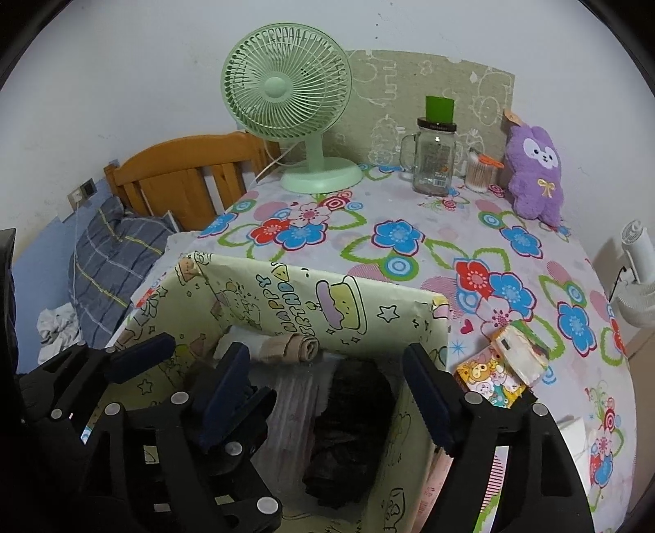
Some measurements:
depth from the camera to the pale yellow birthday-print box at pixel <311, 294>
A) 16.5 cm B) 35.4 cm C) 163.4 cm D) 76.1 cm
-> A)
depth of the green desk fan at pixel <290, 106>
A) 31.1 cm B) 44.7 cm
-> A)
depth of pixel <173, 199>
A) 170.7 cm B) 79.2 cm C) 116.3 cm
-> B)
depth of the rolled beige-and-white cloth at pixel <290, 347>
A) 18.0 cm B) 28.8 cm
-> A)
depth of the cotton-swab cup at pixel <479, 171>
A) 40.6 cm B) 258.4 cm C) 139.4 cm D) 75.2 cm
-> A)
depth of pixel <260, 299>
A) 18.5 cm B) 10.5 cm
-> A)
